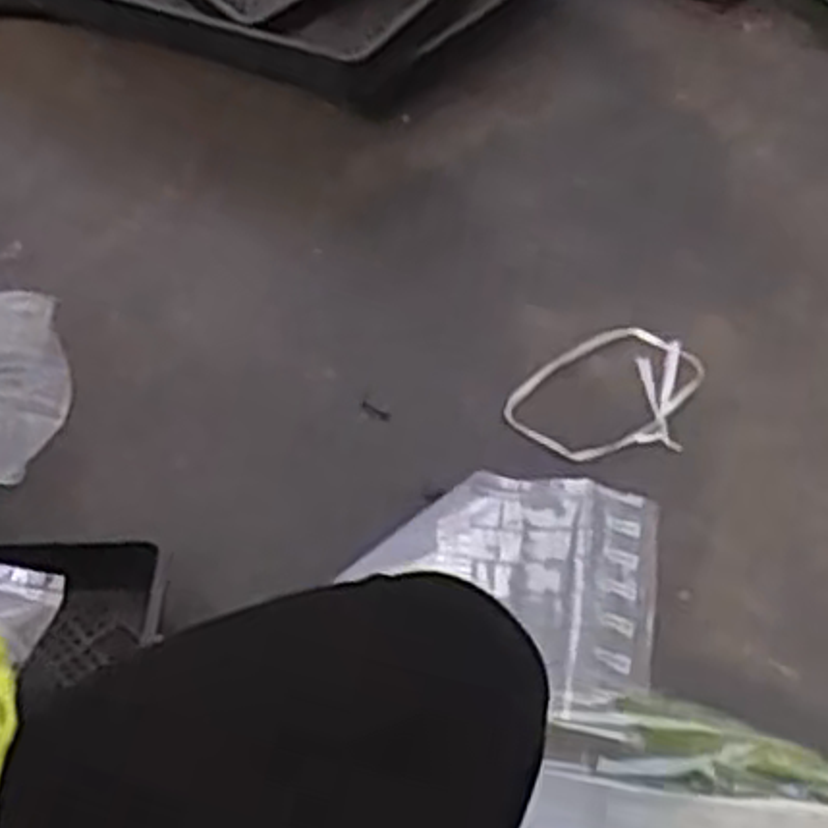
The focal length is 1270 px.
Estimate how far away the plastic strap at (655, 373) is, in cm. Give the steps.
Endpoints: (501, 411), (701, 383)
Actual size: about 16.7 cm
Size in the image = sqrt((701 - 501)^2 + (411 - 383)^2) = 202 px
Distance = focal length * actual size / size in the image = 1270 * 16.7 / 202 = 105.0 cm
